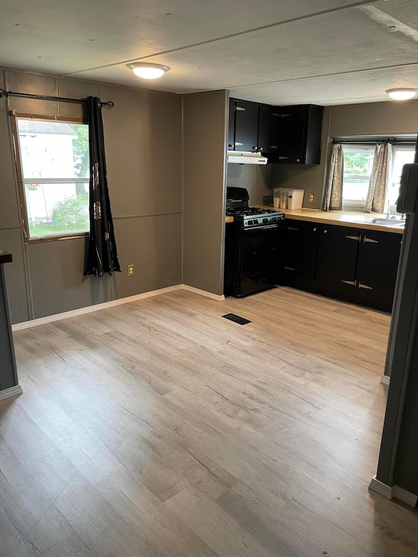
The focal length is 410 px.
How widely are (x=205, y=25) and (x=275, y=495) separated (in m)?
2.45

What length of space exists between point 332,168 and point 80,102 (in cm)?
327

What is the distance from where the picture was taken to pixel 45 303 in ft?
13.6

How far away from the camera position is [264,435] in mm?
2523

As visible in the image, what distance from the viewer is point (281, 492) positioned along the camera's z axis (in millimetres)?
2086

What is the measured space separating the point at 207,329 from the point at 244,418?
1490 millimetres

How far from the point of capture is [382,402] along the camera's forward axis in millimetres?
2898

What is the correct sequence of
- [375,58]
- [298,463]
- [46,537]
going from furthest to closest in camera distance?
[375,58]
[298,463]
[46,537]

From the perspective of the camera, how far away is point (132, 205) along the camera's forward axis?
4637mm

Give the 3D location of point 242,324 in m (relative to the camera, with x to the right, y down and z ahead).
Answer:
(0.34, 0.48, 4.23)

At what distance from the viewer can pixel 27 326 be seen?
13.3ft

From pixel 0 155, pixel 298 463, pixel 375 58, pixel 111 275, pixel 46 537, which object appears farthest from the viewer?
pixel 111 275

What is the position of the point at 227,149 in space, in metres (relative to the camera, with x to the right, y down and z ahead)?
(0.21, -1.46, 4.68)

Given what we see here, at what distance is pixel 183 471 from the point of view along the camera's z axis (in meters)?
2.21

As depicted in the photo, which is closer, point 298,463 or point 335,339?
point 298,463

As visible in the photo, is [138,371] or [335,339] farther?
[335,339]

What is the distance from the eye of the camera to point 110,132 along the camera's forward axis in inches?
169

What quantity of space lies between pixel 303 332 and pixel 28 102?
333 centimetres

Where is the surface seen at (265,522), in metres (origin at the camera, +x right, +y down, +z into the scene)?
(0.26, 1.13, 1.91)

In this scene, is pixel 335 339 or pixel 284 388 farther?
pixel 335 339

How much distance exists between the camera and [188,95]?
4.80 meters

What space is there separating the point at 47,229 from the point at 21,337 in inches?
41.6

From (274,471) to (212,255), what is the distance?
9.92 ft
